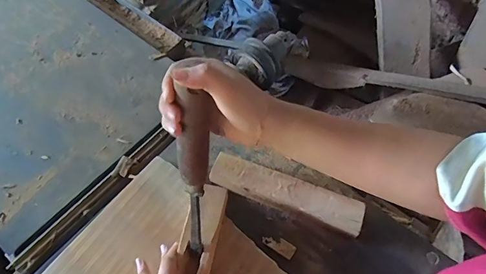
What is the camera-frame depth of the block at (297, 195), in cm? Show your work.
Edge pixels: (212, 166), (362, 220)
Physical size across the line of sight ≈ 22.7 cm
Size in pixels = √((362 - 212)² + (220 - 166)²) = 159 px
Focal length ≈ 370 px
Distance = focal length × physical size / size in pixels = 370 × 22.7 / 159 = 52.8 cm
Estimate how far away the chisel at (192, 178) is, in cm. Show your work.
Edge pixels: (193, 89), (198, 254)
Physical size across the line of sight ≈ 17.1 cm
Size in pixels = √((198 - 193)² + (254 - 89)²) = 165 px
Distance = focal length × physical size / size in pixels = 370 × 17.1 / 165 = 38.3 cm
